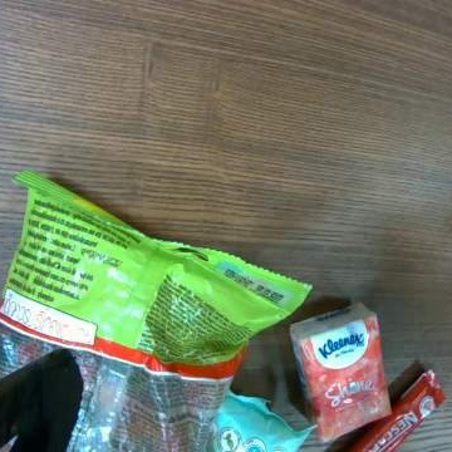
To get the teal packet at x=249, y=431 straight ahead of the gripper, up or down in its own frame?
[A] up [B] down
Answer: B
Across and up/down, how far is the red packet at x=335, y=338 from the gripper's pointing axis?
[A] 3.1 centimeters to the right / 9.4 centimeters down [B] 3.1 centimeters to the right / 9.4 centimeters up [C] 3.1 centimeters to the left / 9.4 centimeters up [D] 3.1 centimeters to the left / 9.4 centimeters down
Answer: A
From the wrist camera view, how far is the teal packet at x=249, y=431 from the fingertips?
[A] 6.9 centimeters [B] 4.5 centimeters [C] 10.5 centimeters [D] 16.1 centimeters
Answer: D
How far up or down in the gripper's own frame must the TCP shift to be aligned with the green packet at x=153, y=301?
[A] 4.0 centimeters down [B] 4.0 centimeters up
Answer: A
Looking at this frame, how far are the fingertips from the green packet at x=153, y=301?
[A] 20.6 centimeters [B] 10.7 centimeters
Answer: B
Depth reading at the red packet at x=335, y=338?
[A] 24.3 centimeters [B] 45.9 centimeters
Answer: A
